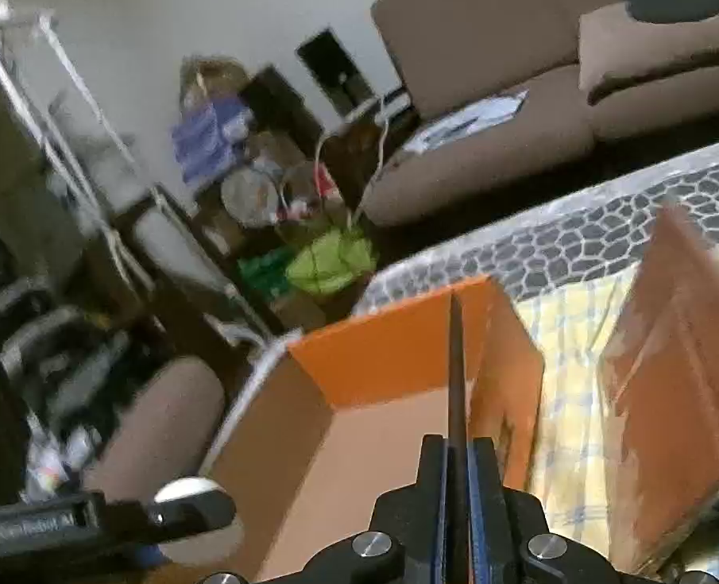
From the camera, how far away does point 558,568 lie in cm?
6.4

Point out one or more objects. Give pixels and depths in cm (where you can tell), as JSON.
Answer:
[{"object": "thin dark stick", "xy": [458, 382]}, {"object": "white jar", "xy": [206, 548], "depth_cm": 20.9}, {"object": "brown sofa", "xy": [624, 56], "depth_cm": 79.2}, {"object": "orange box", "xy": [410, 326], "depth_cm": 40.2}]

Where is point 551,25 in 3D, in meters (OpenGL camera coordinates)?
(0.554, 0.846, -1.279)

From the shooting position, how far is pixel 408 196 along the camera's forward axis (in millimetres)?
1175

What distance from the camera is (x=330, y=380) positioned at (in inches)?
19.14

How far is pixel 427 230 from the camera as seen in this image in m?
1.236

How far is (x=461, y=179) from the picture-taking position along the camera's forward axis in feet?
3.580

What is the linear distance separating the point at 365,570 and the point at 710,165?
0.571m

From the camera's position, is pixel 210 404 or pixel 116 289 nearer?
pixel 210 404

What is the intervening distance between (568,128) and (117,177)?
1.554 m

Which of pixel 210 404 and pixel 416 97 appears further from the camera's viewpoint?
pixel 416 97

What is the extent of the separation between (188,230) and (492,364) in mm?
1236

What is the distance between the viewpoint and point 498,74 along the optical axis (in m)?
1.426

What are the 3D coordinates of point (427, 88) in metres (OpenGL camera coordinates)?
(0.209, 0.702, -1.578)

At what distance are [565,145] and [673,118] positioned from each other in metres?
0.244

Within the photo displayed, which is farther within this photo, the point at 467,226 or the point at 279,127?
the point at 279,127

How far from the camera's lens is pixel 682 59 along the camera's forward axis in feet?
2.369

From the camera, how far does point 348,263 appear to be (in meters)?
1.455
